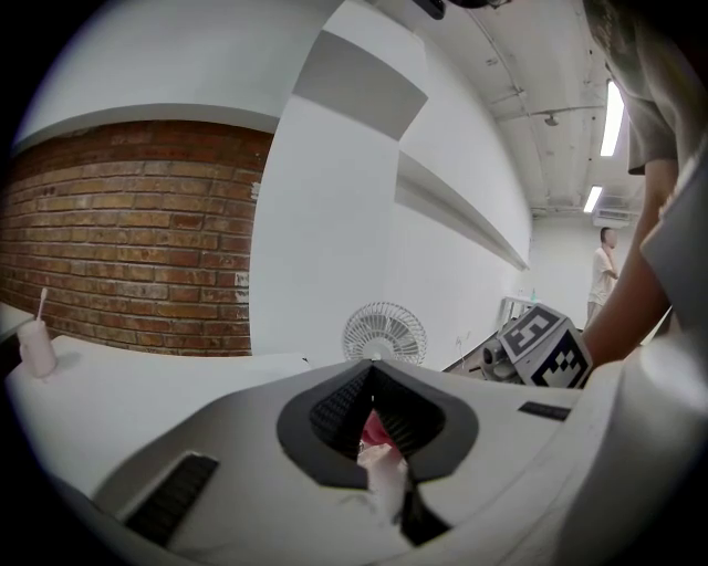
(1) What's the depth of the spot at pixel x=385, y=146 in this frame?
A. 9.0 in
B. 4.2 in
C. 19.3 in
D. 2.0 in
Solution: C
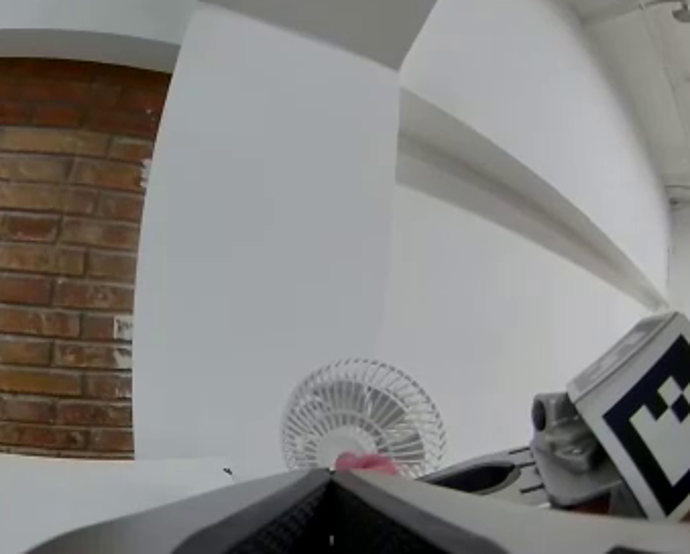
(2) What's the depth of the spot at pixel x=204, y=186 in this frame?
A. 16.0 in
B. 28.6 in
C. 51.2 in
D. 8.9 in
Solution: A
